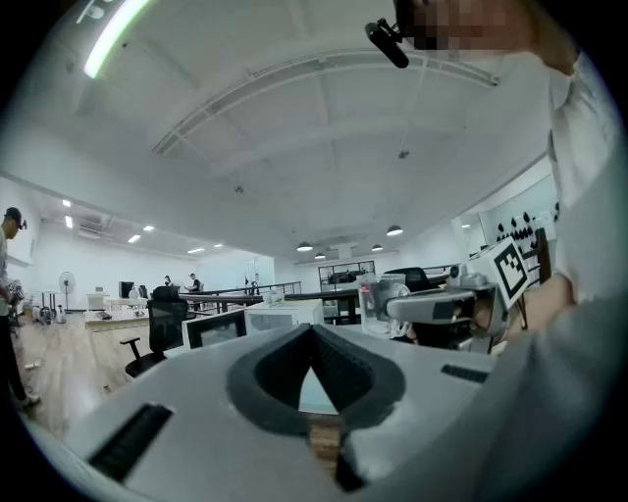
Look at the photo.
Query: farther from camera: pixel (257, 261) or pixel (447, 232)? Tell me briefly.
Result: Pixel (257, 261) is further.
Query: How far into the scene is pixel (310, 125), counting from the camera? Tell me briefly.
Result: That's 6.9 feet.
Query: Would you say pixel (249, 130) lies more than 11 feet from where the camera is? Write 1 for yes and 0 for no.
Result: 0
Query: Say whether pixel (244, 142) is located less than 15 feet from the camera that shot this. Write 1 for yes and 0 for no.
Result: 1
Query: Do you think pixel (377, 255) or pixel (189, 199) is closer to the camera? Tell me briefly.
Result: Pixel (189, 199), by the look of it.
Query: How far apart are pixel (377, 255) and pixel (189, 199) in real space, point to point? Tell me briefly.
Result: ~25.3 feet
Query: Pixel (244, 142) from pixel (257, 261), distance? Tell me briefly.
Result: Close to 16.0 feet.
